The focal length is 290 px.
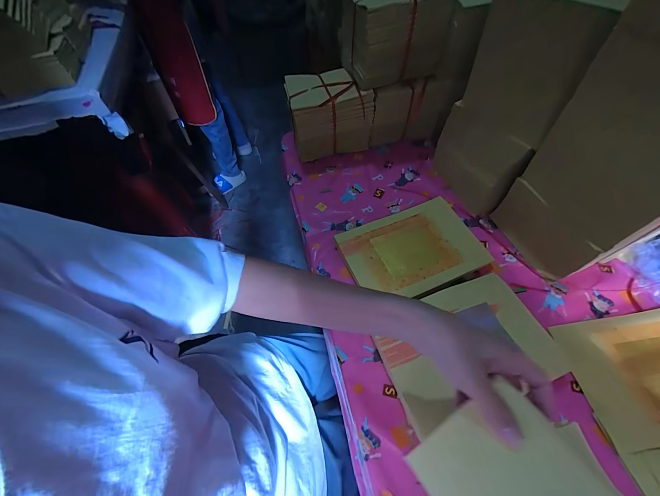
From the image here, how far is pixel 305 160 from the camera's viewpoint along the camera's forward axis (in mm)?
646

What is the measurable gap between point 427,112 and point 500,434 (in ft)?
1.93

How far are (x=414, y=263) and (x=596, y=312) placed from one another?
0.941 feet

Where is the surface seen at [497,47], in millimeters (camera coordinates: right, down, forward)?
(242, -289, 418)

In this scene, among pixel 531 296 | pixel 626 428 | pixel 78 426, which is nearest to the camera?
pixel 78 426

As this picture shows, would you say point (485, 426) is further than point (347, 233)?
No

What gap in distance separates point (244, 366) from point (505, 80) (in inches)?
25.10

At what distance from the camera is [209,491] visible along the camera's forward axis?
263 mm

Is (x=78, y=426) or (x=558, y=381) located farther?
(x=558, y=381)

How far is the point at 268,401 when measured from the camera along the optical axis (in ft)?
1.70

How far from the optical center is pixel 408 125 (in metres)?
0.64

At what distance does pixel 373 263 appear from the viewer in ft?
1.62

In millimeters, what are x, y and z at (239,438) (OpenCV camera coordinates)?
(-126, 263, 400)

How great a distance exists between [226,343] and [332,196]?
351 millimetres

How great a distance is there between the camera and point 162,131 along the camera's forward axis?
1277mm

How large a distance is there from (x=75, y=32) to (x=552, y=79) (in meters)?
1.17

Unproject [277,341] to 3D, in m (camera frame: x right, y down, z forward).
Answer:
(-0.112, 0.198, 0.617)

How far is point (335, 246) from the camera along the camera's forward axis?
52.6 cm

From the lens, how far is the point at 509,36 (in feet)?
1.30

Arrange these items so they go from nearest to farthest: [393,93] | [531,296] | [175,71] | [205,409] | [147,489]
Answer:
[147,489], [205,409], [531,296], [393,93], [175,71]

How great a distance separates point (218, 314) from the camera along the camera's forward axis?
1.034ft

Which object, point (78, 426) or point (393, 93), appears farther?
point (393, 93)

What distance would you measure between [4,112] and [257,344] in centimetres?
83.8
